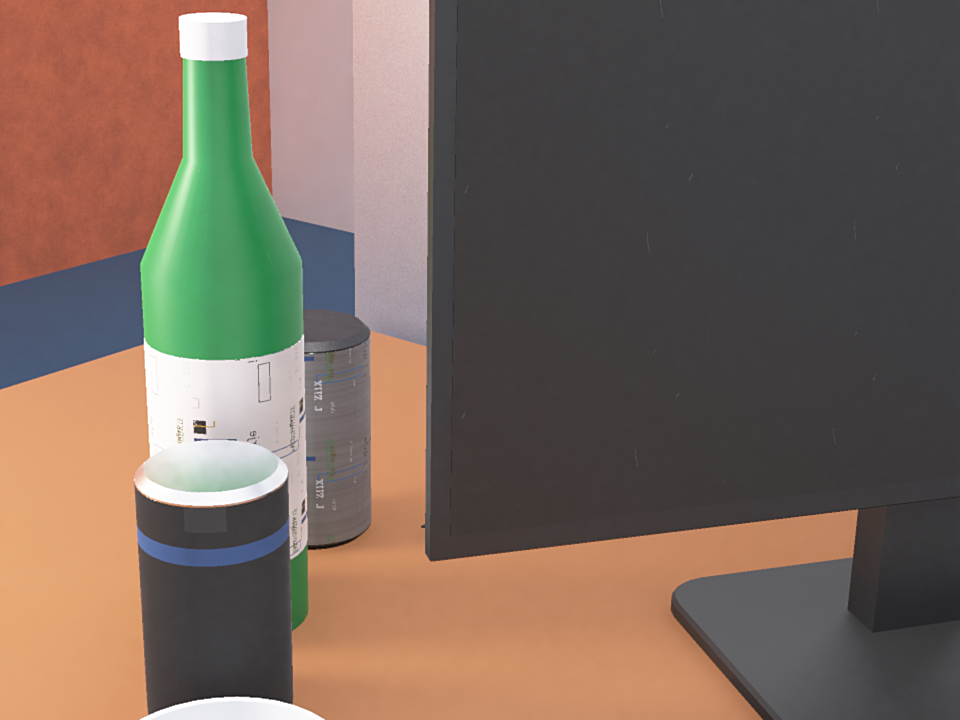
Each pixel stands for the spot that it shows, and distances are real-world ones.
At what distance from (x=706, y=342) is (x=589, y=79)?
0.430 ft

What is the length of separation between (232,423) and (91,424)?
342mm

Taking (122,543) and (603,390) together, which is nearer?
(603,390)

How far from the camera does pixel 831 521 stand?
0.941 meters

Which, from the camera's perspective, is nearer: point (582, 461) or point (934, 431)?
point (582, 461)

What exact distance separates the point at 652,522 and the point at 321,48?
3.642m

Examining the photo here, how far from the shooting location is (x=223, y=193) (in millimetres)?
731

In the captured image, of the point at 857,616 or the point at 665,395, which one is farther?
the point at 857,616

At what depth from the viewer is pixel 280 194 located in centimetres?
445.2

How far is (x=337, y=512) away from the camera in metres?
0.886

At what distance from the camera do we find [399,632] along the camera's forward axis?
80.8 centimetres

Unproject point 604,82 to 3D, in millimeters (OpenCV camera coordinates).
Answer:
(50, -112, 648)

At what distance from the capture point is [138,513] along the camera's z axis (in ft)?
2.252

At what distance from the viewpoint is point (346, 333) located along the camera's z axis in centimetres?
86.8

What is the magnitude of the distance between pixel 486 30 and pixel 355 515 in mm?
352

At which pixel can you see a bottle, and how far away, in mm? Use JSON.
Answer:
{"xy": [226, 286], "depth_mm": 729}

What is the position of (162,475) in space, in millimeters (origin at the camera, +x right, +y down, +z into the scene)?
(-135, 49, 685)

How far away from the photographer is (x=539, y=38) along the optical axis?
2.079 ft
